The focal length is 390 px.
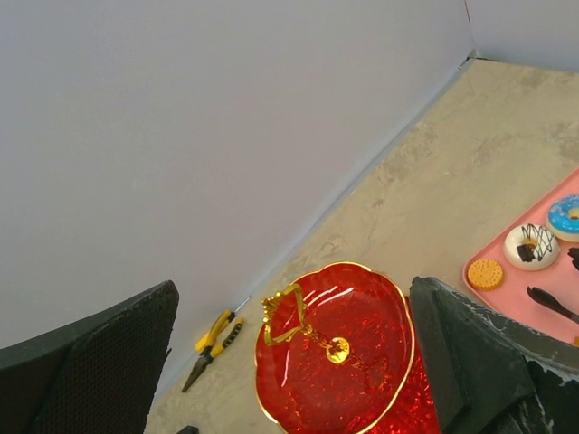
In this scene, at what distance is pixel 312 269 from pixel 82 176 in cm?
39.7

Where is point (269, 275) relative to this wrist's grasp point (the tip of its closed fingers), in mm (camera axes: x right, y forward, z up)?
(-43, 627, -89)

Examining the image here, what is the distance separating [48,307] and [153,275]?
0.503ft

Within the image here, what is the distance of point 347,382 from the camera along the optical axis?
0.333m

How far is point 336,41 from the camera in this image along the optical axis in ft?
2.224

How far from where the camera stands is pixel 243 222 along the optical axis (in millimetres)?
725

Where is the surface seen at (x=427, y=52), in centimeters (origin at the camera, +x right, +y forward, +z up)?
(28.7, 78.7, 34.1)

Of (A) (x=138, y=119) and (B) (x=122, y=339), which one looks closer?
(B) (x=122, y=339)

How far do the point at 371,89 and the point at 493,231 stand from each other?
0.360 m

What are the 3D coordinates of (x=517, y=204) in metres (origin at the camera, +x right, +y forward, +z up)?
(0.354, 0.576, 0.019)

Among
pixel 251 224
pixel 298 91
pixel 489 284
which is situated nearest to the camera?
pixel 489 284

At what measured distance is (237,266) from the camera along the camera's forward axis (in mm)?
754

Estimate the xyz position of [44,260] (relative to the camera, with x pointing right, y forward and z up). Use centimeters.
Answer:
(-35.1, 58.4, -6.3)

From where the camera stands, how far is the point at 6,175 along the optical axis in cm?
52.3

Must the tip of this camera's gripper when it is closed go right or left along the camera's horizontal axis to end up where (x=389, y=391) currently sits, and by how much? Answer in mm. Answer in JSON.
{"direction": "right", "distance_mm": 74}

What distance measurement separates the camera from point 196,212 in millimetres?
671

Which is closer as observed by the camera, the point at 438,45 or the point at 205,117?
the point at 205,117

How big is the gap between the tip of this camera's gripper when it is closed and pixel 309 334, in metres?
0.232

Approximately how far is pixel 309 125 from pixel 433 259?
12.76 inches

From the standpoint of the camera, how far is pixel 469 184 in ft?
2.108

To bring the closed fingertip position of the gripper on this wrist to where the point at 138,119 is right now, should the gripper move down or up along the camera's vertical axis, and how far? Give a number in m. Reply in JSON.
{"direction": "up", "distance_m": 0.165}

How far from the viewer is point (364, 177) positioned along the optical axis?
0.786 metres

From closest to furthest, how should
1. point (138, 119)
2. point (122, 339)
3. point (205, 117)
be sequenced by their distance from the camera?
point (122, 339)
point (138, 119)
point (205, 117)

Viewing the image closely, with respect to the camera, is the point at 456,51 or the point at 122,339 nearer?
the point at 122,339

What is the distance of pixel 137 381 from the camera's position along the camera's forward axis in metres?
0.117

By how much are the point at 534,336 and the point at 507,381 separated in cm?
1.4

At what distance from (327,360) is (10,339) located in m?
0.513
